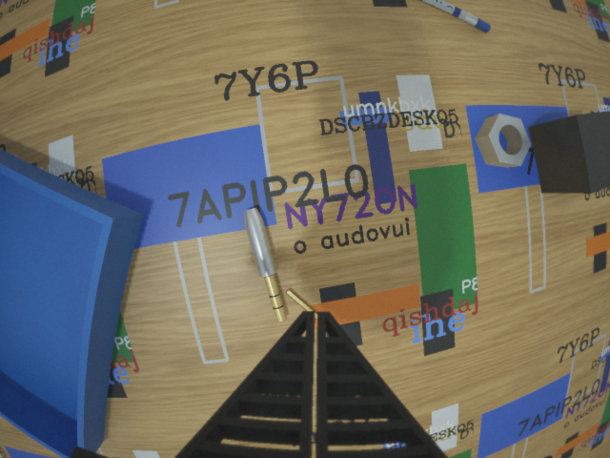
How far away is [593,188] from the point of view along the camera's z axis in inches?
5.99

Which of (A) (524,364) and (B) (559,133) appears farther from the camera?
(A) (524,364)

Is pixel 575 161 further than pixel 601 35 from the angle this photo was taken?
No

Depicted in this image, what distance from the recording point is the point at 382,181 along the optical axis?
0.195 meters

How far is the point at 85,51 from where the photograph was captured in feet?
0.575

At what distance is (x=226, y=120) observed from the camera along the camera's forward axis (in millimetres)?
187

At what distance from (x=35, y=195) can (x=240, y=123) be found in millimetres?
156

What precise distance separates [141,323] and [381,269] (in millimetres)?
159

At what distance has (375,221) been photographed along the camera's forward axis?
0.197 metres

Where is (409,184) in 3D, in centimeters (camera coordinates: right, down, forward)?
(6.4, -2.7, 19.6)

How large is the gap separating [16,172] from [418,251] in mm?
254

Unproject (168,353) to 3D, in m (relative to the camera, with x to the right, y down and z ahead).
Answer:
(-0.091, 0.082, 0.197)

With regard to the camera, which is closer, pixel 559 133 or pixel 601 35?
pixel 559 133

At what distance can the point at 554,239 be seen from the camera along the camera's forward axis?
206mm

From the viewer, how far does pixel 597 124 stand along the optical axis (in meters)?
0.149

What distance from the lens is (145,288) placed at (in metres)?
0.193

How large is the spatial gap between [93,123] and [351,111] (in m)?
0.167
